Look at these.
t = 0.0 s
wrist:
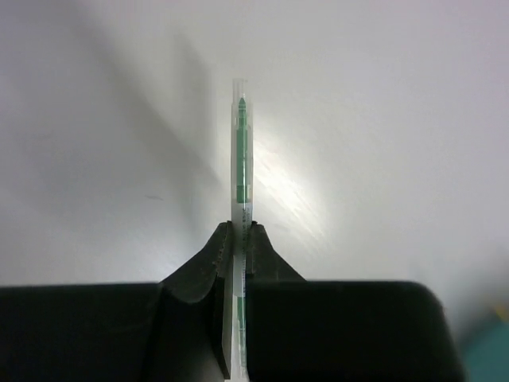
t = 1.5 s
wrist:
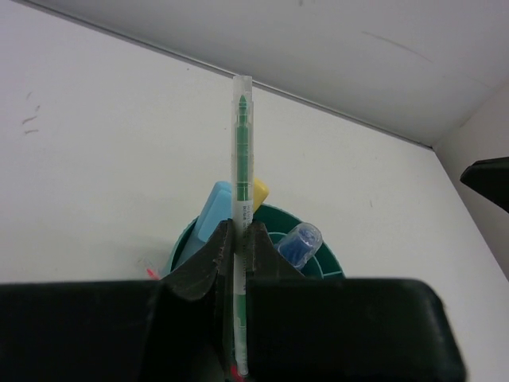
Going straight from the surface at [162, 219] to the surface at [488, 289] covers 20.2 inches.
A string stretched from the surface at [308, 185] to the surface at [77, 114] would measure 12.3 inches.
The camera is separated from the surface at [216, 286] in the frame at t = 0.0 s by 2.9 inches.
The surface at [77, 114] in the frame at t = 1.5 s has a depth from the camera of 14.3 inches.
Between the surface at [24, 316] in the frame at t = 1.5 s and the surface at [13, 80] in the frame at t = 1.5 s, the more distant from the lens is the surface at [13, 80] in the frame at t = 1.5 s.
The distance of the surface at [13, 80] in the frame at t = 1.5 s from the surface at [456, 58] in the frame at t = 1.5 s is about 29.4 inches.
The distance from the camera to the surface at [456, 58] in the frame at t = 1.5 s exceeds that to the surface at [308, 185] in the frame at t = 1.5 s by 6.3 inches.
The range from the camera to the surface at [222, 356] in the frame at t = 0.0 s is 3.0 inches.
